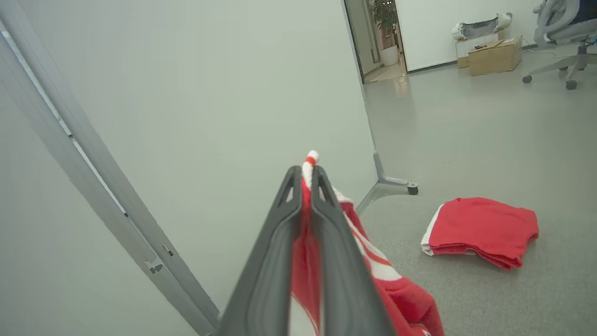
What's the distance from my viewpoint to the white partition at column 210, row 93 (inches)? Estimated at 22.3 in.
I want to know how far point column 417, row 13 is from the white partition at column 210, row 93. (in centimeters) Close to 326.4 cm.
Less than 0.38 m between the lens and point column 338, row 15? no
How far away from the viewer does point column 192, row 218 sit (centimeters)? That's 54.6 cm.
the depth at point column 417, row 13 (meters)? 2.787 m, roughly.
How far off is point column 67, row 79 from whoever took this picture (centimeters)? Point column 67, row 79 sits about 38.5 cm away.
